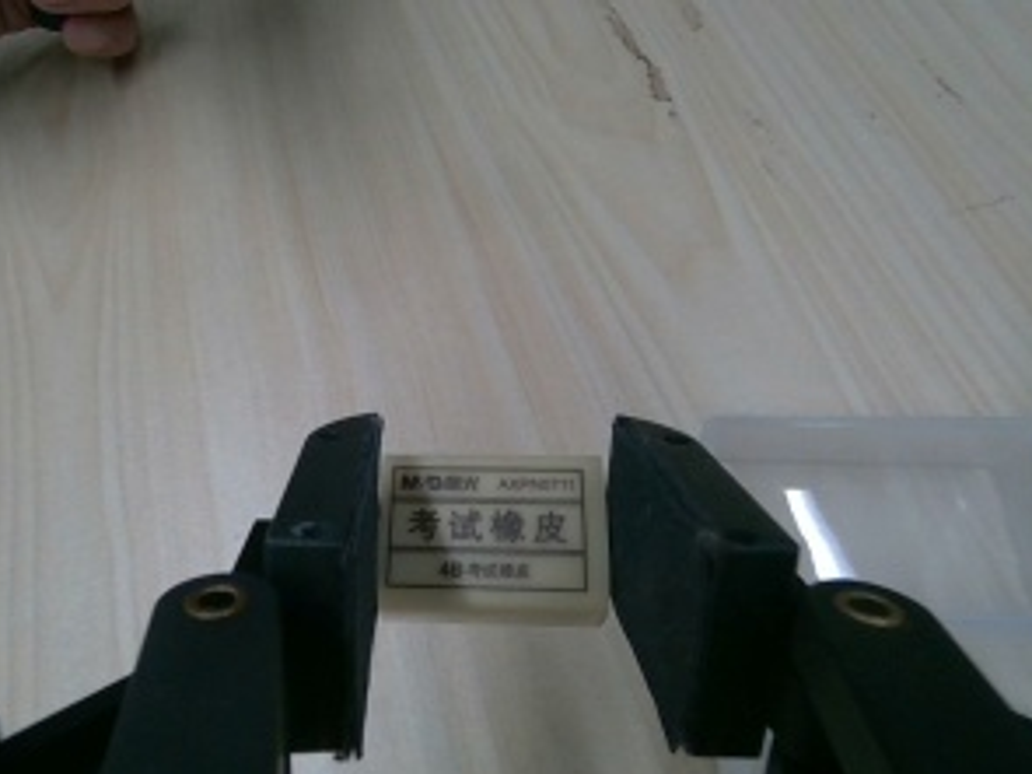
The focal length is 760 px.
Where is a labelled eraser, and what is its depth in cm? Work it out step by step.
Pixel: (495, 551)
Edges: (493, 457), (493, 621)
Apparent size = 621 - 457 = 164 px
Actual size: about 2.2 cm
Distance from the camera = focal length * actual size / apparent size = 760 * 2.2 / 164 = 10.2 cm
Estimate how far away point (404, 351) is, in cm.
20.5
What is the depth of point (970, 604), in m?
0.162
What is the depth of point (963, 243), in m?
0.205
